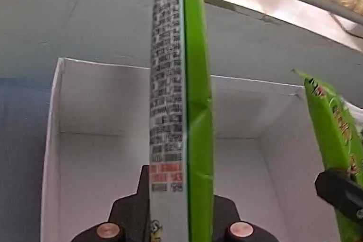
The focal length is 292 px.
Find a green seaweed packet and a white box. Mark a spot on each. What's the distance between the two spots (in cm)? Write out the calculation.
Green seaweed packet: pixel (183, 102), depth ≈ 7.1 cm
White box: pixel (92, 112), depth ≈ 30.3 cm
Difference in the image plane ≈ 8.9 cm
Depth difference = 30.3 - 7.1 = 23.2 cm
Total distance = √(difference in the image plane² + depth difference²) = √(8.9² + 23.2²) = 24.8 cm
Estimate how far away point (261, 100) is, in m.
0.339
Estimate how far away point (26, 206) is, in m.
0.258
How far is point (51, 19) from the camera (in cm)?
39.1
